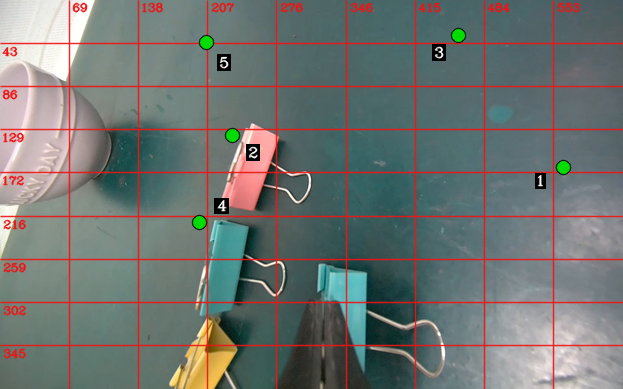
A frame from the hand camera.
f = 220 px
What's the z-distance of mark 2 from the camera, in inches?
6.9 inches
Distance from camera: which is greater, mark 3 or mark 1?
mark 3
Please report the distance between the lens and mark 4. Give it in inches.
6.8 inches
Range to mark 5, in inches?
8.1 inches
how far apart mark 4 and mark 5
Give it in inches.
6.2 inches
